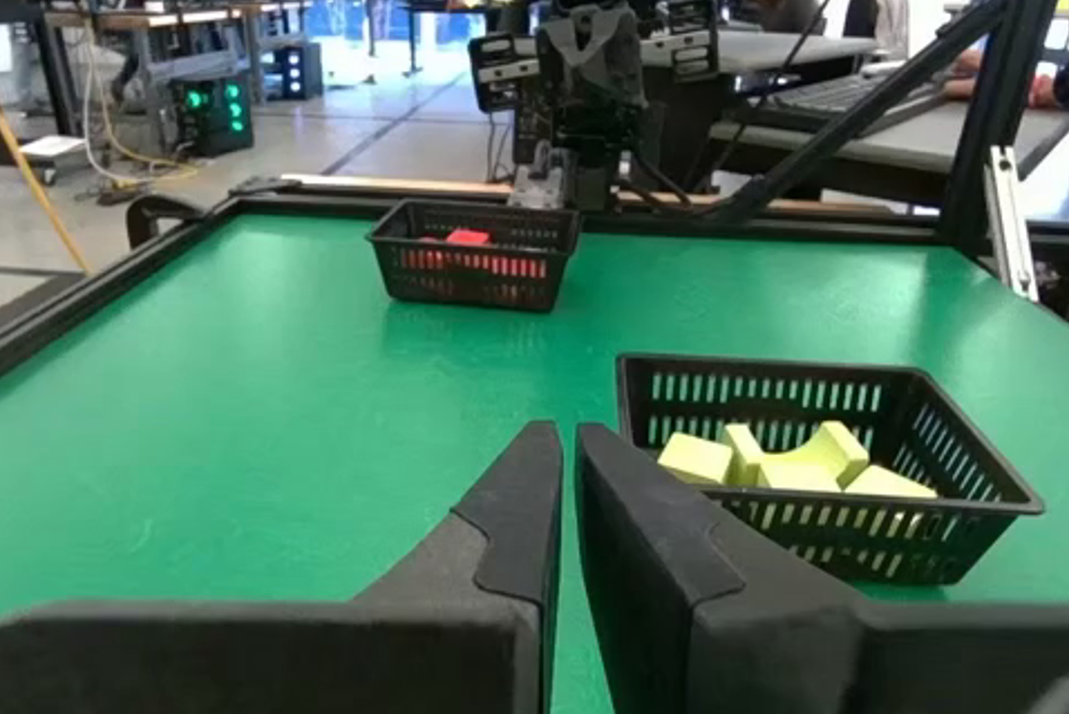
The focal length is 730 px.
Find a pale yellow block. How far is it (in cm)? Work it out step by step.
Pixel: (692, 455)
Endpoints: (663, 451), (727, 470)
Span in pixels = sqrt((727 - 663)^2 + (470 - 451)^2) = 67 px
Real span: about 3.0 cm
Distance from the camera = focal length * real span / span in pixels = 730 * 3.0 / 67 = 32.7 cm
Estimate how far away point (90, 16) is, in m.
3.697
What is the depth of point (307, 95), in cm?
519.4
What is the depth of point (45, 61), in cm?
386.5
